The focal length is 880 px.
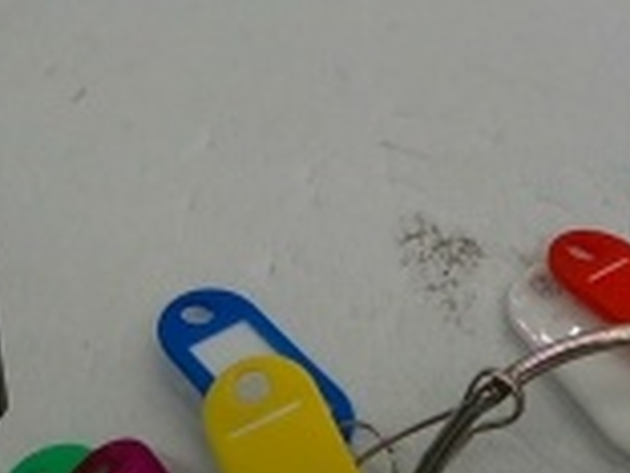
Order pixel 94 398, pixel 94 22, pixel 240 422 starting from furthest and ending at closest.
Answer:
pixel 94 22 > pixel 94 398 > pixel 240 422

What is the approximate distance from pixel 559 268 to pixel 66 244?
0.111 meters

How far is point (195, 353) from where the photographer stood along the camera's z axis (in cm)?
17.5

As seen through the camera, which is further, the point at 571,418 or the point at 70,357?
the point at 70,357

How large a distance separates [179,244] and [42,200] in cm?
3.9

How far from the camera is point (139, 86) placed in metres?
0.235

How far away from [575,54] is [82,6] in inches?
5.62

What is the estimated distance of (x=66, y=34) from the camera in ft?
0.828

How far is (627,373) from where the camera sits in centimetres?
16.8

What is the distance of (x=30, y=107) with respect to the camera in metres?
0.235

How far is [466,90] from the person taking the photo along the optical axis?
0.221 meters

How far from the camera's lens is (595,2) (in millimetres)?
236

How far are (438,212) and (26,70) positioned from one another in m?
0.125

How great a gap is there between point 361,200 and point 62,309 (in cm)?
7.1

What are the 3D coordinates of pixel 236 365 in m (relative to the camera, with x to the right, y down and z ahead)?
(-0.015, 0.024, 0.167)

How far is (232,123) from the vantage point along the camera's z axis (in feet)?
0.730

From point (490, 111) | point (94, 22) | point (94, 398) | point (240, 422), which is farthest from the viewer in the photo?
point (94, 22)

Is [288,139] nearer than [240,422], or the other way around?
[240,422]

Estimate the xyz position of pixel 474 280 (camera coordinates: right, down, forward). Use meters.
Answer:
(0.034, 0.009, 0.186)

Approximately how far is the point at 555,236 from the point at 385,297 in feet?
0.130

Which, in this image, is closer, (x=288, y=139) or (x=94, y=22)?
(x=288, y=139)

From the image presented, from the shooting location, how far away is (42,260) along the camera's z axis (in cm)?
20.3

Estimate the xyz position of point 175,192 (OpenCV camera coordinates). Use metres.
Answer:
(-0.033, -0.011, 0.211)
